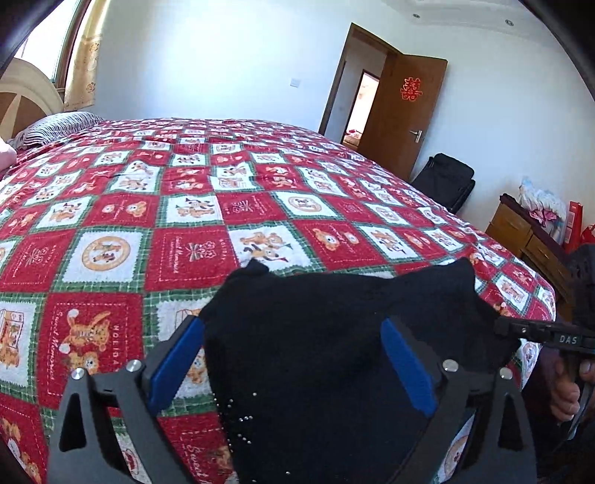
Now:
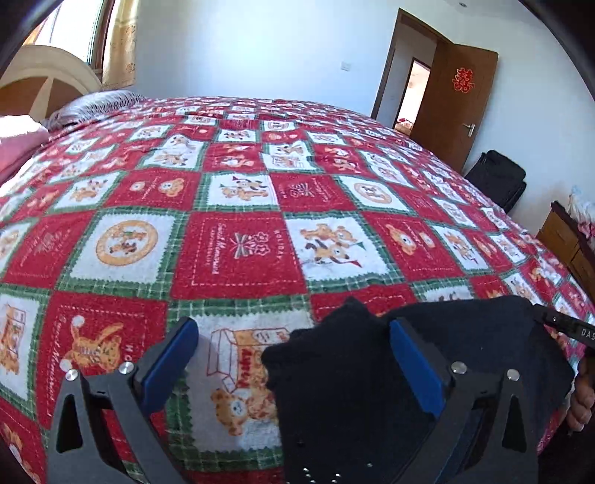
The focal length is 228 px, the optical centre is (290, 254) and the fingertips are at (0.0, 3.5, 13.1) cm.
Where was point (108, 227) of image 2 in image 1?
[89, 242]
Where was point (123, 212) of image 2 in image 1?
[100, 230]
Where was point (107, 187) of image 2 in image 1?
[82, 209]
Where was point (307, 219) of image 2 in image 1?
[246, 229]
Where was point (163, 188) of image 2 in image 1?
[130, 210]
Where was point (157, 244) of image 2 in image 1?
[131, 254]
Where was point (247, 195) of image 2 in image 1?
[197, 213]
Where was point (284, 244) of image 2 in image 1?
[227, 249]
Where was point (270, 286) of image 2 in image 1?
[216, 278]
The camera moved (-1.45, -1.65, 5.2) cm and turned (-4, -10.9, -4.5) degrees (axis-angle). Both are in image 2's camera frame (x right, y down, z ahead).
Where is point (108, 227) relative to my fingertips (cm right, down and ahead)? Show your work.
In image 1: (89, 242)
Lens distortion: too large to triangulate
Estimated depth ≈ 14.5 cm
Right of the camera ≈ -15.3 cm
Down from the camera ≈ -2.2 cm
From the fingertips = (right, down, depth) − fingertips = (-15.3, -2.2, 14.5) − (0.0, 3.5, 13.1) = (-15.3, -5.7, 1.4) cm
Between the fingers? no
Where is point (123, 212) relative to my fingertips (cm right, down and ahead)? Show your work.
In image 1: (100, 230)
Lens distortion: too large to triangulate
Estimated depth ≈ 16.3 cm
Right of the camera ≈ -15.1 cm
Down from the camera ≈ -3.8 cm
From the fingertips = (right, down, depth) − fingertips = (-15.1, -3.8, 16.3) − (0.0, 3.5, 13.1) = (-15.1, -7.3, 3.2) cm
Between the fingers? no
